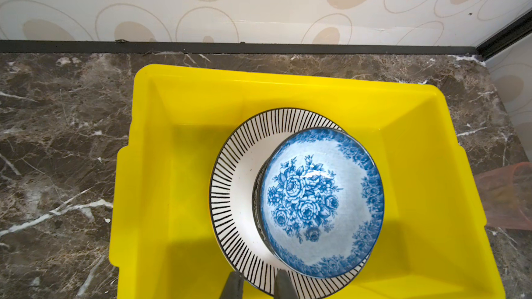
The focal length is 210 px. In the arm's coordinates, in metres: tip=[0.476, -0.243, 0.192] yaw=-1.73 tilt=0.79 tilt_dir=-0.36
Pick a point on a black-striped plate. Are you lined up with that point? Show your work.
Black-striped plate: pixel (250, 145)
Spot straight below the gripper: (233, 260)
Offset right in the picture ≈ 0.019 m
Offset up in the picture ≈ 0.122 m
Picture right, in the arm's axes = (cos(yaw), sin(yaw)) = (cos(-1.73), sin(-1.73)) = (-0.159, -0.987)
Picture up, in the arm's axes = (-sin(yaw), cos(yaw)) = (0.987, -0.159)
Move = offset right · picture right + offset up · picture up = 0.019 · (-0.159, -0.987) + 0.122 · (0.987, -0.159) = (0.117, -0.038) m
Goal = tip + move = (0.476, -0.243) + (0.117, -0.038) = (0.593, -0.281) m
Distance to move = √(0.117² + (-0.038)²) = 0.123 m
Lined up (within 0.02 m)? 0.123 ≥ 0.02, so no
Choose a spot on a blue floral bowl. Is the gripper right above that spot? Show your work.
Blue floral bowl: pixel (317, 196)
Spot straight below the gripper: (233, 260)
Offset right in the picture ≈ 0.087 m
Offset up in the picture ≈ 0.059 m
Picture right, in the arm's axes = (cos(yaw), sin(yaw)) = (cos(-1.73), sin(-1.73)) = (-0.159, -0.987)
Picture up, in the arm's axes = (-sin(yaw), cos(yaw)) = (0.987, -0.159)
Move = offset right · picture right + offset up · picture up = 0.087 · (-0.159, -0.987) + 0.059 · (0.987, -0.159) = (0.044, -0.095) m
Goal = tip + move = (0.476, -0.243) + (0.044, -0.095) = (0.520, -0.338) m
Distance to move = √(0.044² + (-0.095)²) = 0.105 m
Lined up (within 0.02 m)? 0.105 ≥ 0.02, so no
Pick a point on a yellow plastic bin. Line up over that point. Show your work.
Yellow plastic bin: pixel (429, 280)
Spot straight below the gripper: (233, 260)
Offset right in the picture ≈ 0.257 m
Offset up in the picture ≈ -0.032 m
Picture right, in the arm's axes = (cos(yaw), sin(yaw)) = (cos(-1.73), sin(-1.73)) = (-0.159, -0.987)
Picture up, in the arm's axes = (-sin(yaw), cos(yaw)) = (0.987, -0.159)
Move = offset right · picture right + offset up · picture up = 0.257 · (-0.159, -0.987) + (-0.032) · (0.987, -0.159) = (-0.072, -0.249) m
Goal = tip + move = (0.476, -0.243) + (-0.072, -0.249) = (0.404, -0.492) m
Distance to move = √((-0.072)² + (-0.249)²) = 0.259 m
Lined up already (within 0.02 m)? 0.259 ≥ 0.02, so no
